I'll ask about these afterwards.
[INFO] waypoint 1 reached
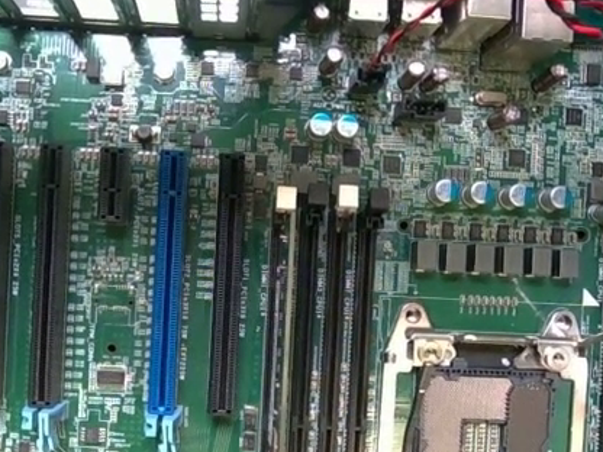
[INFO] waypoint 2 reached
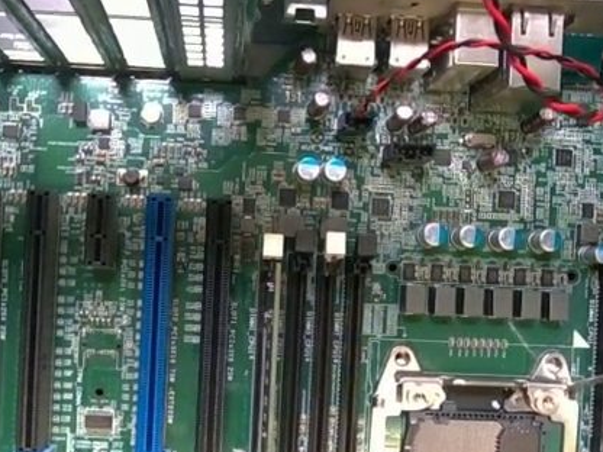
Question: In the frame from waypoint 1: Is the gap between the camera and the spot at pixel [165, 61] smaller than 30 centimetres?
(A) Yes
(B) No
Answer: (A)

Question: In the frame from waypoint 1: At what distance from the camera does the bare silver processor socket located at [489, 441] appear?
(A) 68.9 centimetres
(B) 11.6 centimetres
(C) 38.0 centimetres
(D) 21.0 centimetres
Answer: (D)

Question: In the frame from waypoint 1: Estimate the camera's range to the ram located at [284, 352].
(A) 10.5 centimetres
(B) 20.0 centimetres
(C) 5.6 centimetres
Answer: (B)

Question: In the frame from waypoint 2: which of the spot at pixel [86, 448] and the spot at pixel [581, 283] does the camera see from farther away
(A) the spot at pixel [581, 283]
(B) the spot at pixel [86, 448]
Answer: (A)

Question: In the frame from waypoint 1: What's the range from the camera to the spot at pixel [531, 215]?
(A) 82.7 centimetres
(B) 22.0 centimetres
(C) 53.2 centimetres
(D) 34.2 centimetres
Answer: (B)

